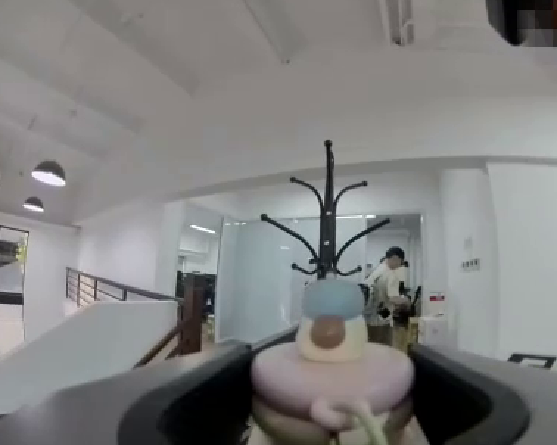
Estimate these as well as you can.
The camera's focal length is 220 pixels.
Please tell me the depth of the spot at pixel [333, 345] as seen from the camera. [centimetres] About 6cm
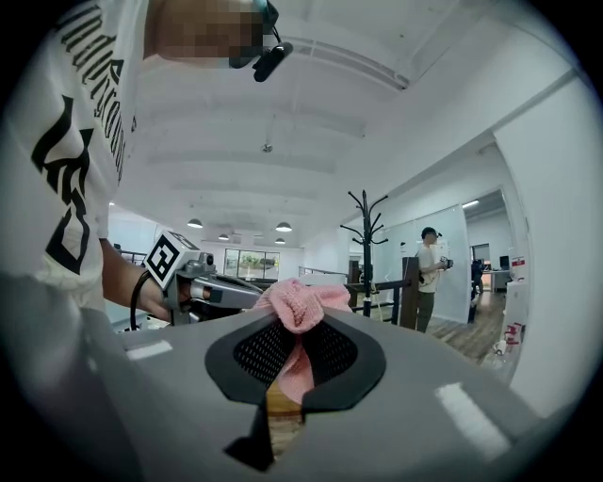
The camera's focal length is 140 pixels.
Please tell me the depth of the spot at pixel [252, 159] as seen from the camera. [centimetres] About 314cm
